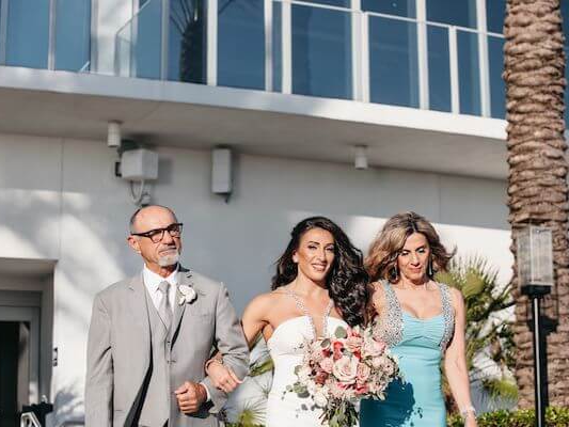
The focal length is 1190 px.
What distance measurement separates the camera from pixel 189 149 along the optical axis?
49.3 feet

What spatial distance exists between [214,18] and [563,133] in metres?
4.24

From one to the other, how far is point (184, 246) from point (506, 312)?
4753 mm

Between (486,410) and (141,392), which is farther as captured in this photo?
(486,410)

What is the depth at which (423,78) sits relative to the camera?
14865 mm

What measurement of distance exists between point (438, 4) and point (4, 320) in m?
7.30

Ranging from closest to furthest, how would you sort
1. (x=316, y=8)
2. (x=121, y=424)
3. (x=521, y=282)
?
(x=121, y=424), (x=521, y=282), (x=316, y=8)

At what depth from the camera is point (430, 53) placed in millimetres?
15208

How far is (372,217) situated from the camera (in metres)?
16.0

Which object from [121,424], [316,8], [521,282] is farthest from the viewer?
[316,8]

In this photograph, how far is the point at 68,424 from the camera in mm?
14015

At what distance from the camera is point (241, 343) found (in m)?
5.98

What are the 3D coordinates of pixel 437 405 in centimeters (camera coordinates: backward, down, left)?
(-674, 108, -86)

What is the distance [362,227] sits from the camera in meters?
15.9

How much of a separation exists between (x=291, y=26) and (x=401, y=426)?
8.59 m

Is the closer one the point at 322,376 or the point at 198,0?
the point at 322,376

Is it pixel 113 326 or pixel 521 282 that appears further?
pixel 521 282

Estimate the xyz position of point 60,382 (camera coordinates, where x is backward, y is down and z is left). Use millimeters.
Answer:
(-14172, 2008, 2660)

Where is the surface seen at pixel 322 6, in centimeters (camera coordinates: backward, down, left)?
(-1468, -254, -47)

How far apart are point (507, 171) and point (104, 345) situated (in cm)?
1143

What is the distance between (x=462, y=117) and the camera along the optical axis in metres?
14.7

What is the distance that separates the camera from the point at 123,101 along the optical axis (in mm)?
13018

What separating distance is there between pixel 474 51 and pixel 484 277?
3.37 meters
